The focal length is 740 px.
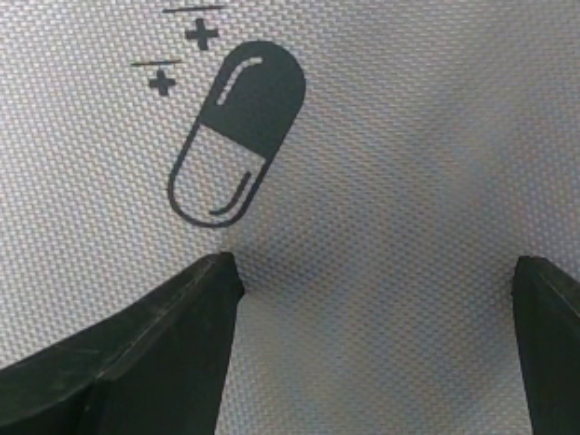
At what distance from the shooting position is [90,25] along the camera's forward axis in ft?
0.484

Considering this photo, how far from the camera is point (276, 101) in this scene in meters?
0.147

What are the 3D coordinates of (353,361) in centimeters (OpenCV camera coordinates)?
(1.4, 3.1, 15.9)

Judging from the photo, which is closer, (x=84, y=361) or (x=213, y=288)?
(x=84, y=361)

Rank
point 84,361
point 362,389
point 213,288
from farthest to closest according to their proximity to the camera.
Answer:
point 362,389, point 213,288, point 84,361

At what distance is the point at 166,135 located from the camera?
0.151 m

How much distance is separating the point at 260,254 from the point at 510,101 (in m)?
0.060

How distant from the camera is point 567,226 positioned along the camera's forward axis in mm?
148

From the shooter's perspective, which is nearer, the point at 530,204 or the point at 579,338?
the point at 579,338

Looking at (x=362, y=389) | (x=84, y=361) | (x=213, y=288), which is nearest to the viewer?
(x=84, y=361)

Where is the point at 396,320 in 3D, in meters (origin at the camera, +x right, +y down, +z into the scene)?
(0.023, 0.022, 0.156)

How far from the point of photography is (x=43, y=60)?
5.91 inches

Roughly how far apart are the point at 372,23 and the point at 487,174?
0.127 feet

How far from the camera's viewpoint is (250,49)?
0.145 m

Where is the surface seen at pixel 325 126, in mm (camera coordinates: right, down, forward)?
(7, -18, 147)

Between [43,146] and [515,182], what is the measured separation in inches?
3.78

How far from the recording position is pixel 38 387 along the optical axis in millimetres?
86

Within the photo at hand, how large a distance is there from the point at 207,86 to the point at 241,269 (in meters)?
0.038

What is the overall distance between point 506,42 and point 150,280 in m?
0.088

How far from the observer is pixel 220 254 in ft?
0.483

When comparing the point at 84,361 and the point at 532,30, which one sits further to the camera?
the point at 532,30

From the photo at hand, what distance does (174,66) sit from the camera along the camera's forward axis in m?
0.148
